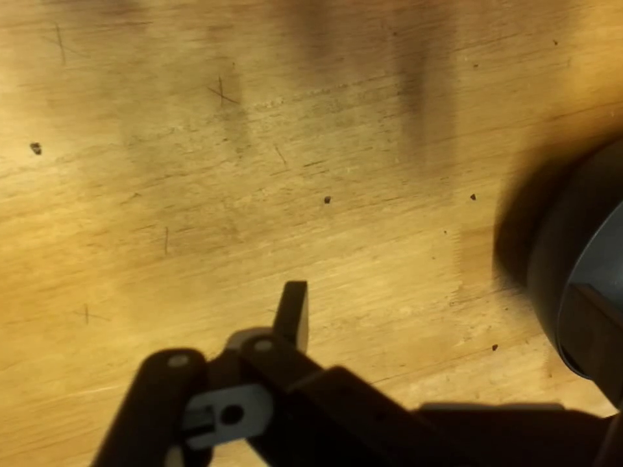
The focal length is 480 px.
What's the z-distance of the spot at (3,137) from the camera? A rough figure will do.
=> 9in
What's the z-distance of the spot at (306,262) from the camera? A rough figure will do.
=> 12in
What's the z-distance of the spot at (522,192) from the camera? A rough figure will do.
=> 12in
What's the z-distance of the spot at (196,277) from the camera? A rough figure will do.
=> 11in
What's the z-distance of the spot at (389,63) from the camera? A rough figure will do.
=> 9in
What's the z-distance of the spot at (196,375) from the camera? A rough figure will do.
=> 4in
